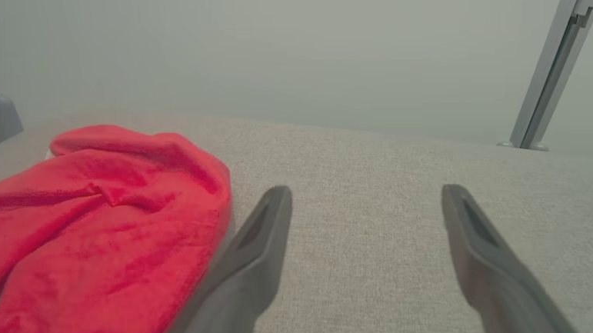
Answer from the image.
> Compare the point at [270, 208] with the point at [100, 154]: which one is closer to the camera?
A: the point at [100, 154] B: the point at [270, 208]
B
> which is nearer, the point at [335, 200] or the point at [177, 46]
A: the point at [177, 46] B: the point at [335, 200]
B
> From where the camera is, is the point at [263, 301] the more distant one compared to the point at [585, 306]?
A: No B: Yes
A
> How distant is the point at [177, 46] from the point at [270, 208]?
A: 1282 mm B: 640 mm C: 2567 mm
B
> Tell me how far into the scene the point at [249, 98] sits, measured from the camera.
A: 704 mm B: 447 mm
A
